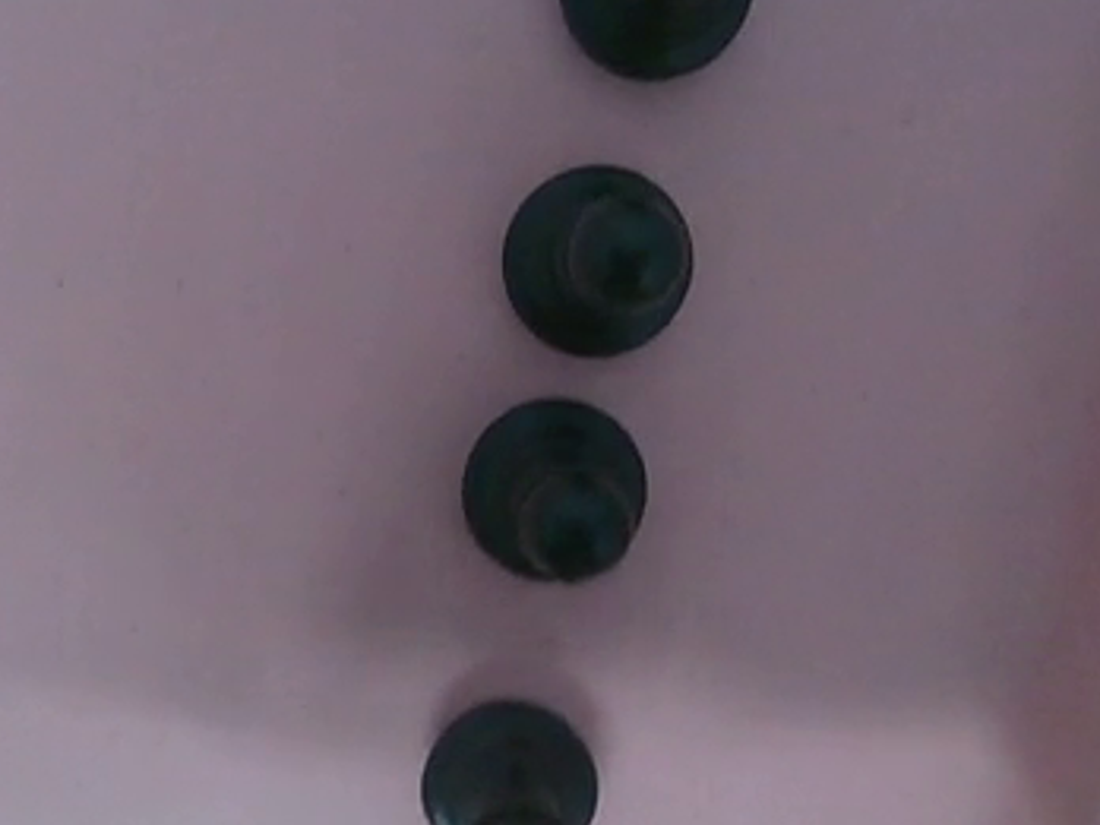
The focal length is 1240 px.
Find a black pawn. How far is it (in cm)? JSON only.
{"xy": [598, 248], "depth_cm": 8.6}
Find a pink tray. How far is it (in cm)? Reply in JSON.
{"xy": [1, 156], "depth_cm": 10.5}
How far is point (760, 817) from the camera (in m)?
0.12
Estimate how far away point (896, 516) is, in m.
0.11
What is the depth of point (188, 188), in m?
0.10
